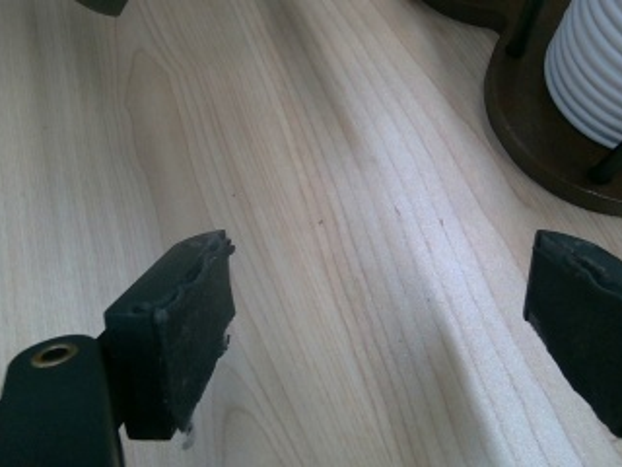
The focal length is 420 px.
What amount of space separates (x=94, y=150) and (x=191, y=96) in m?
0.049

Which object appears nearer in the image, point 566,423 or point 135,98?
point 566,423

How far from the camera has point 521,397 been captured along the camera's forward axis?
13.4cm

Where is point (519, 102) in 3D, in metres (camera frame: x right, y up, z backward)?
(0.084, 0.053, -0.163)

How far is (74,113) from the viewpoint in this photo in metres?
0.205

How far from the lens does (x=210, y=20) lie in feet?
0.709

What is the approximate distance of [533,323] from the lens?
9.1 cm

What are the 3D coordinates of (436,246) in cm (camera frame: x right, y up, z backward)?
(4.8, -0.5, -15.7)

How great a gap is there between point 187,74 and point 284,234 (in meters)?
0.097

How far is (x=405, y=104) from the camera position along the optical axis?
0.598ft

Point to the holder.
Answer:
(603, 156)

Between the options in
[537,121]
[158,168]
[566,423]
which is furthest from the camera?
[158,168]

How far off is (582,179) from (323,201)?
0.098 m

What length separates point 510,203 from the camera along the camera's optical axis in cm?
15.9

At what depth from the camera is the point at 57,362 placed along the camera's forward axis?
0.213 ft

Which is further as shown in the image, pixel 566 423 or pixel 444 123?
pixel 444 123

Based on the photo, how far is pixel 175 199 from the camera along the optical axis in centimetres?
18.0
